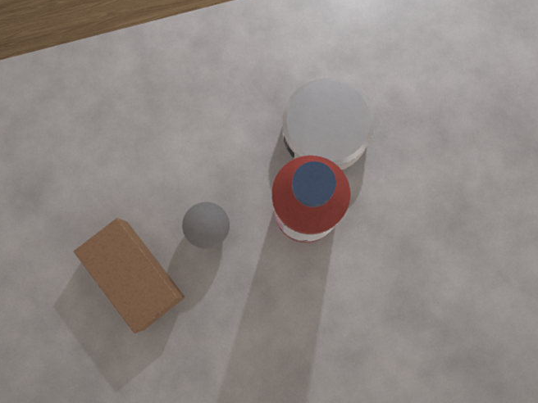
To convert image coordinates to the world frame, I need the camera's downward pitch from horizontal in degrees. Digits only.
80
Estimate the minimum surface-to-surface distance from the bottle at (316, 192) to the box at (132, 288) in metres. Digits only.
0.11
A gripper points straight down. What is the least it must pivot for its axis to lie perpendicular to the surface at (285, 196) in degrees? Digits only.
56
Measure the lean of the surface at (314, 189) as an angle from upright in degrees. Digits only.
90
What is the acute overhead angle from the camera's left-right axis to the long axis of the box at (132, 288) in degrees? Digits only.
51
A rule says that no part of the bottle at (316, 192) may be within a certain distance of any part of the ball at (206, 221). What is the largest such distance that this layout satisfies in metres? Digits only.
0.04
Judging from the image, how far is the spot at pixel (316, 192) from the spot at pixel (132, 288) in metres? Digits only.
0.20
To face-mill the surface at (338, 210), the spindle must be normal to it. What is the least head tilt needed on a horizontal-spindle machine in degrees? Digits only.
34
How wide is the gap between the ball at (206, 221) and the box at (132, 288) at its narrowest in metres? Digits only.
0.04
